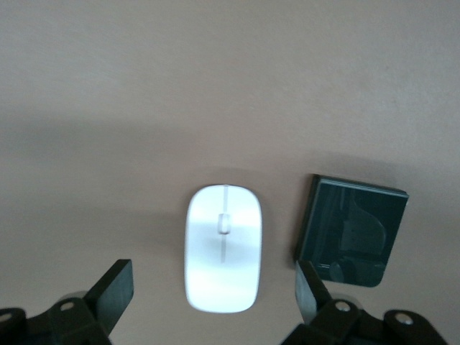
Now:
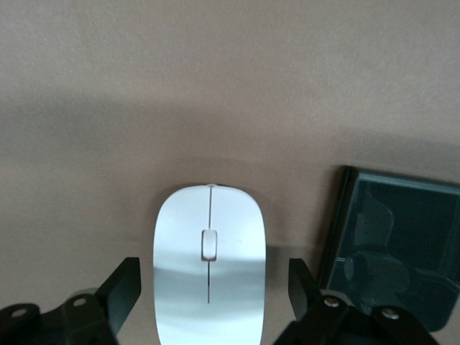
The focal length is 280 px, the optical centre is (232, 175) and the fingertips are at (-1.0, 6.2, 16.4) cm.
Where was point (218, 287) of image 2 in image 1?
[228, 252]
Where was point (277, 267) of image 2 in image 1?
[268, 242]
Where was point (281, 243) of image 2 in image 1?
[271, 225]
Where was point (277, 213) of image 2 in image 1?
[269, 205]
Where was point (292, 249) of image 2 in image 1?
[278, 230]
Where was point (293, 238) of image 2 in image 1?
[279, 222]
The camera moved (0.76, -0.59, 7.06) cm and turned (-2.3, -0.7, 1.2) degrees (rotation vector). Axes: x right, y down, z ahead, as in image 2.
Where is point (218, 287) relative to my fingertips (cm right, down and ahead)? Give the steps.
In image 1: (228, 252)
Lens distortion: small
With the camera's turn undone = (228, 252) rotated by (2.3, 0.7, -1.2) degrees = (233, 240)
Disparity in y = 240 - 287 = -47 px
Pixels from centre = 240 - 175 = 65 px
Depth = (focal length · move down - pixels from centre · move ahead) / disparity = (280 · (-0.59) - 65 · 7.06) / (-47) = (-165.2 - 458.9) / (-47) = -624.1 / (-47) = 13.3 cm
Right of the camera = (x - centre x) · depth / focal length = (218 - 232) · 13.3 / 280 = -0.7 cm
Down from the camera = (y - centre y) · depth / focal length = (287 - 175) · 13.3 / 280 = 5.3 cm
From the fingertips = (right, down, depth) - fingertips = (-0.7, 5.3, 13.3) - (-1.0, 6.2, 16.4) = (0.3, -0.9, -3.1) cm
Between the fingers? maybe
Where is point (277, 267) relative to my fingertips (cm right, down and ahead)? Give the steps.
In image 1: (268, 242)
Lens distortion: small
With the camera's turn undone = (268, 242) rotated by (2.3, 0.7, -1.2) degrees = (272, 230)
Disparity in y = 230 - 267 = -37 px
Pixels from centre = 230 - 175 = 55 px
Depth = (focal length · move down - pixels from centre · move ahead) / disparity = (280 · (-0.59) - 55 · 7.06) / (-37) = (-165.2 - 388.3) / (-37) = -553.5 / (-37) = 15.0 cm
Right of the camera = (x - centre x) · depth / focal length = (277 - 232) · 15.0 / 280 = 2.4 cm
Down from the camera = (y - centre y) · depth / focal length = (267 - 175) · 15.0 / 280 = 4.9 cm
From the fingertips = (right, down, depth) - fingertips = (2.4, 4.9, 15.0) - (-1.0, 6.2, 16.4) = (3.4, -1.3, -1.4) cm
Between the fingers? maybe
